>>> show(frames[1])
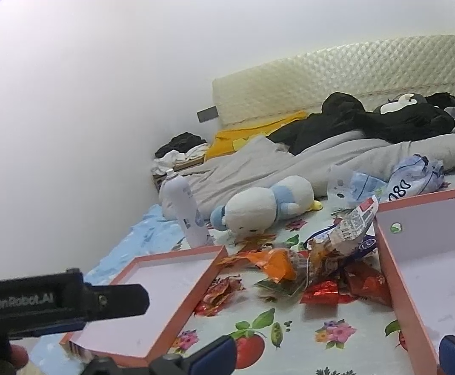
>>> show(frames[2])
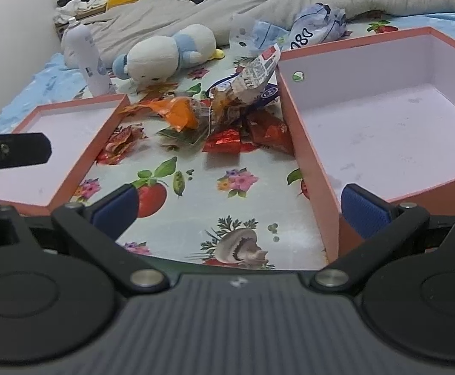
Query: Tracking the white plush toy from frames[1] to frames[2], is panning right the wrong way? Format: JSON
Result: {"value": "yes"}
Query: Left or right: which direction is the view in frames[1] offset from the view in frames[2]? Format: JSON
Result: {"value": "left"}
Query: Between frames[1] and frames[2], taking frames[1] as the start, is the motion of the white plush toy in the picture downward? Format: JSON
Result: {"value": "no"}
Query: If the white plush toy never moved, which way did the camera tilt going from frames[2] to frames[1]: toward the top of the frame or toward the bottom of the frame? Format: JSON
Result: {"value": "toward the top of the frame"}
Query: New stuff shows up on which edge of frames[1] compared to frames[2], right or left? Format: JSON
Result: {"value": "left"}
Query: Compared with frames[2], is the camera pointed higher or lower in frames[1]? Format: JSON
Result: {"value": "higher"}
